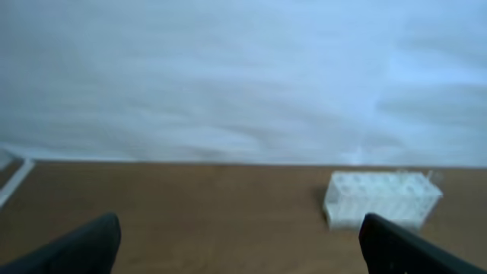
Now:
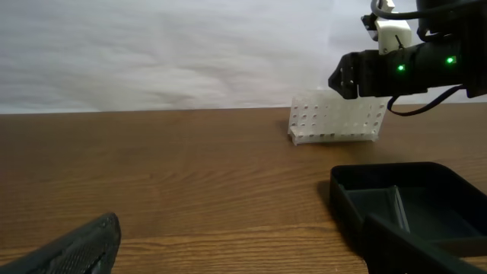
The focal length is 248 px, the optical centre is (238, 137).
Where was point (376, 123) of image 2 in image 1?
[423, 212]
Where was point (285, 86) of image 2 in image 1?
[323, 147]
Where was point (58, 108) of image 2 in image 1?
[99, 157]
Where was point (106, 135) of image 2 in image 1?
[143, 197]
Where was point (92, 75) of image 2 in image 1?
[131, 131]
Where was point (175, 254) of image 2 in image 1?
out of view
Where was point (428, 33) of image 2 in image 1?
moved
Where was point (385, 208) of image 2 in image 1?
out of view
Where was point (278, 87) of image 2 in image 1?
[315, 147]
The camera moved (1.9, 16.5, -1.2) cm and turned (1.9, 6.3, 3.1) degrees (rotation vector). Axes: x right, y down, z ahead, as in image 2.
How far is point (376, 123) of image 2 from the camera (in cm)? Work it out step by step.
In image 1: (423, 212)
Lens distortion: small
Corrected for the turn = (423, 212) rotated by (-1.9, -6.3, -3.1) degrees = (389, 207)
Disparity in y = 207 - 123 = 84 px
Pixels from centre = 207 - 137 = 70 px
Depth = (focal length * move down - pixels from centre * move ahead) / disparity = (248 * 16.5 - 70 * (-1.2)) / 84 = (4092 - (-84)) / 84 = 4176 / 84 = 49.7 cm
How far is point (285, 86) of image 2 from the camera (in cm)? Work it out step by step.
In image 1: (323, 147)
Lens distortion: small
Corrected for the turn = (323, 147) rotated by (-1.9, -6.3, -3.1) degrees = (294, 151)
Disparity in y = 151 - 86 = 65 px
Pixels from centre = 151 - 137 = 14 px
Depth = (focal length * move down - pixels from centre * move ahead) / disparity = (248 * 16.5 - 14 * (-1.2)) / 65 = (4092 - (-16.8)) / 65 = 4108.8 / 65 = 63.2 cm
